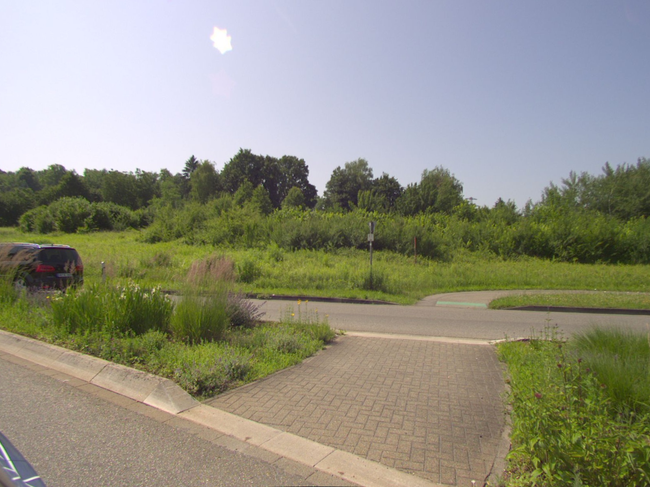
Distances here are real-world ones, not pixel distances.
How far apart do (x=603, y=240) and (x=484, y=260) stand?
24.4 feet

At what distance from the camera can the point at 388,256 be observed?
23968 millimetres

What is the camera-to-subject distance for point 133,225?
51.9m

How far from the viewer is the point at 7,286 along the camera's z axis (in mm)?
8398

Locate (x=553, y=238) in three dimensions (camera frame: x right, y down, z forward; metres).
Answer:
(14.42, -0.28, 25.81)

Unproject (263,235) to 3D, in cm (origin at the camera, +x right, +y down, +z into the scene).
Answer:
(-422, -51, 2786)

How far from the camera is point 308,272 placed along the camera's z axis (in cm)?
1609

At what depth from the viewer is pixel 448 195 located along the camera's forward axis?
5209cm

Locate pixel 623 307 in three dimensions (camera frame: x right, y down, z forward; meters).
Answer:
(7.87, 1.65, 10.80)

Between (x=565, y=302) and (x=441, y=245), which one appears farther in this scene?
(x=441, y=245)

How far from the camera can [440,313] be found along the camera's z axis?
34.0ft

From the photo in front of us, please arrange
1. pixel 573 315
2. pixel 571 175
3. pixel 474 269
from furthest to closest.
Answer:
pixel 571 175, pixel 474 269, pixel 573 315

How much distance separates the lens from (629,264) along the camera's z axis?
2499cm

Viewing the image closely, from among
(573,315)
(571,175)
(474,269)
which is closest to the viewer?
(573,315)

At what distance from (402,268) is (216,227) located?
1482 cm

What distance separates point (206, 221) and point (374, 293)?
25904mm

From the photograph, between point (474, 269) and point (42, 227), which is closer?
point (474, 269)

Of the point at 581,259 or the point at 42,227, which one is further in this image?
the point at 42,227

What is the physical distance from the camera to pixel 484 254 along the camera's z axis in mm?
26266

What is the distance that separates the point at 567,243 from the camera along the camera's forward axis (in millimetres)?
25452

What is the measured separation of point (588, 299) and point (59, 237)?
4547 cm

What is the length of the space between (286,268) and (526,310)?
34.4ft

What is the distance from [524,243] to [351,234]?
11.1 meters
